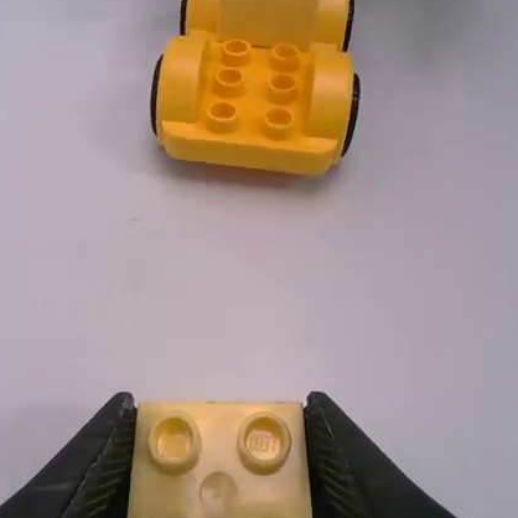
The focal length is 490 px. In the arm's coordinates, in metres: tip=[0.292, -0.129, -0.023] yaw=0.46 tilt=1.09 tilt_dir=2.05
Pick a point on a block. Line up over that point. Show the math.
Block: pixel (219, 486)
Going straight down, the gripper lands at: (218, 419)
Offset right in the picture ~ 0.000 m
Offset up in the picture ~ -0.012 m
Picture right, in the arm's axes = (cos(yaw), sin(yaw)) = (cos(0.46), sin(0.46)) = (0.896, 0.444)
Picture up, in the arm's axes = (-sin(yaw), cos(yaw)) = (-0.444, 0.896)
Move = offset right * picture right + offset up * picture up = 0.000 * (0.896, 0.444) + (-0.012) * (-0.444, 0.896) = (0.005, -0.011) m
Target = tip + move = (0.292, -0.129) + (0.005, -0.011) = (0.297, -0.140) m
Distance to move = sqrt(0.005**2 + (-0.011)**2) = 0.012 m
Lined up before the move (within 0.02 m)? 0.012 < 0.02, so yes
